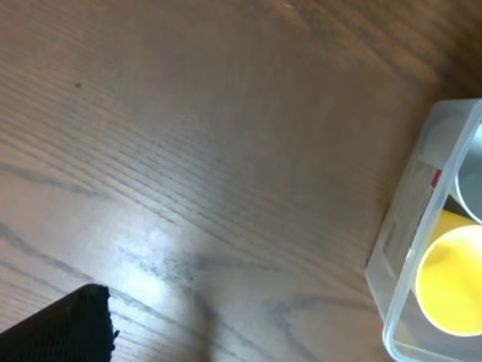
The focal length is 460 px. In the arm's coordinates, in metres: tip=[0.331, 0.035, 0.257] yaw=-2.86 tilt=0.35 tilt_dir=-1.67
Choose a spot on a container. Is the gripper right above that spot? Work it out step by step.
Container: at (421, 341)
Going straight down, the gripper lands at: (254, 142)
Offset right in the image: about 0.114 m
Offset up in the image: about -0.134 m
Image right, in the arm's axes = (cos(yaw), sin(yaw)) = (cos(-2.86), sin(-2.86)) = (-0.961, -0.278)
Image up, in the arm's axes = (-sin(yaw), cos(yaw)) = (0.278, -0.961)
Move = offset right * image right + offset up * image up = 0.114 * (-0.961, -0.278) + (-0.134) * (0.278, -0.961) = (-0.147, 0.097) m
New position = tip + move = (0.331, 0.035) + (-0.147, 0.097) = (0.184, 0.132) m
Length of the move = sqrt((-0.147)^2 + 0.097^2) = 0.176 m
Lined up (within 0.02 m)? 0.176 >= 0.02, so no
